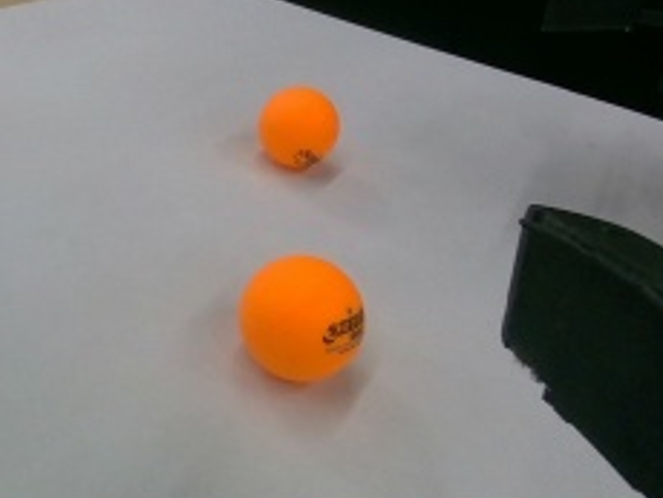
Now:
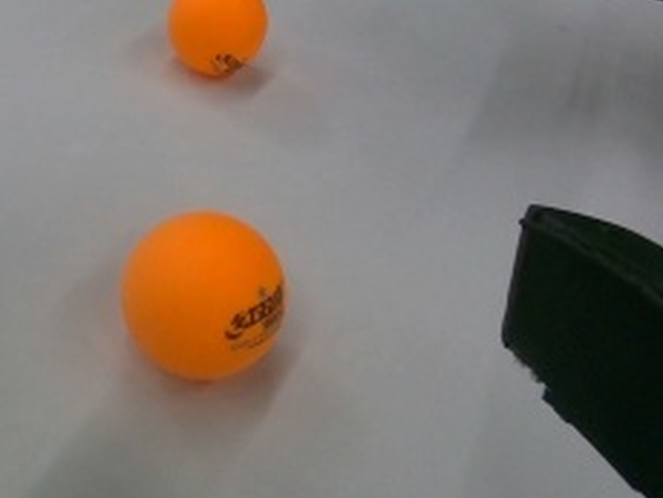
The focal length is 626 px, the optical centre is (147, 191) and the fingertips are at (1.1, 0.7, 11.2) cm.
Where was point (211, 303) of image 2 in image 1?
[313, 315]
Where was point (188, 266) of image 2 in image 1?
[295, 288]
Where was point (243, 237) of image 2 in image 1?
[335, 272]
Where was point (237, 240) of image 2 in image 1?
[331, 273]
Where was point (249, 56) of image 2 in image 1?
[324, 152]
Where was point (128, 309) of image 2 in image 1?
[245, 325]
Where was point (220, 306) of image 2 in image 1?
[320, 318]
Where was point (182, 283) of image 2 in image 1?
[291, 300]
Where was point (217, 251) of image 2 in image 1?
[317, 279]
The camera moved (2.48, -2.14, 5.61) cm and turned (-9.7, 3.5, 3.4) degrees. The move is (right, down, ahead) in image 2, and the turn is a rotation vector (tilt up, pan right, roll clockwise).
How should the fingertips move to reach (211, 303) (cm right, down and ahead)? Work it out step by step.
Match in image 1: (313, 315)
Lens distortion: small
With the camera's turn undone = (313, 315) rotated by (9.7, -3.5, -3.4) degrees = (274, 198)
Disparity in y = 198 - 303 = -105 px
Pixels from centre = 198 - 191 = 7 px
Depth = (focal length × move down - pixels from centre × move ahead) / disparity = (626 × (-2.14) - 7 × 5.61) / (-105) = (-1339.64 - 39.27) / (-105) = -1378.91 / (-105) = 13.1 cm
Right of the camera = (x - centre x) × depth / focal length = (211 - 147) × 13.1 / 626 = 1.3 cm
Down from the camera = (y - centre y) × depth / focal length = (303 - 191) × 13.1 / 626 = 2.3 cm
From the fingertips = (right, down, depth) - fingertips = (1.3, 2.3, 13.1) - (1.1, 0.7, 11.2) = (0.2, 1.6, 1.9) cm
Between the fingers? no
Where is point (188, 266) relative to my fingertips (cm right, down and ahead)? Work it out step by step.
Match in image 1: (295, 288)
Lens distortion: small
With the camera's turn undone = (295, 288) rotated by (9.7, -3.5, -3.4) degrees = (256, 173)
Disparity in y = 173 - 266 = -93 px
Pixels from centre = 173 - 191 = -18 px
Depth = (focal length × move down - pixels from centre × move ahead) / disparity = (626 × (-2.14) - (-18) × 5.61) / (-93) = (-1339.64 - (-100.98)) / (-93) = -1238.66 / (-93) = 13.3 cm
Right of the camera = (x - centre x) × depth / focal length = (188 - 147) × 13.3 / 626 = 0.9 cm
Down from the camera = (y - centre y) × depth / focal length = (266 - 191) × 13.3 / 626 = 1.6 cm
From the fingertips = (right, down, depth) - fingertips = (0.9, 1.6, 13.3) - (1.1, 0.7, 11.2) = (-0.2, 0.9, 2.1) cm
Between the fingers? no
